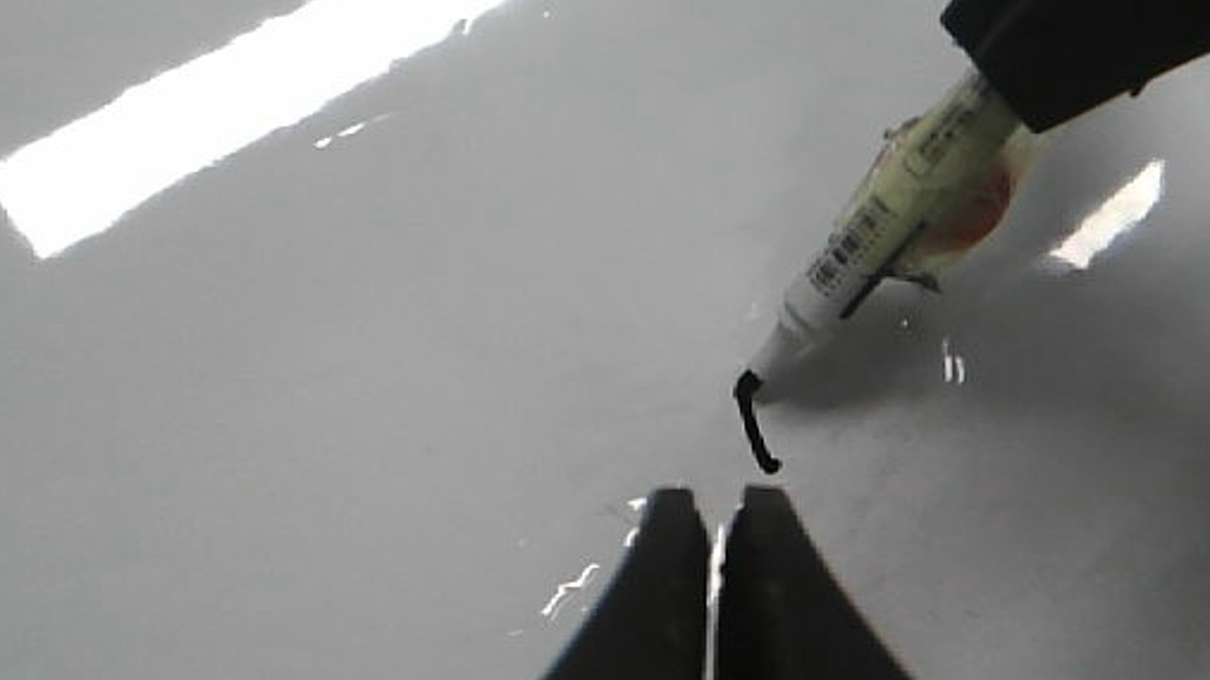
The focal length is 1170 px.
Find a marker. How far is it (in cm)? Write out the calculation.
Position in the image: (939, 161)
Endpoints: (745, 421), (993, 90)
Size in pixels = sqrt((993 - 745)**2 + (421 - 90)**2) = 414 px
Real size ~ 8.8 cm
Distance = focal length * real size / size in pixels = 1170 * 8.8 / 414 = 24.9 cm
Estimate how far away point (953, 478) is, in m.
0.262
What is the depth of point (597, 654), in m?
0.081
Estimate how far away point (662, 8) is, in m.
0.292
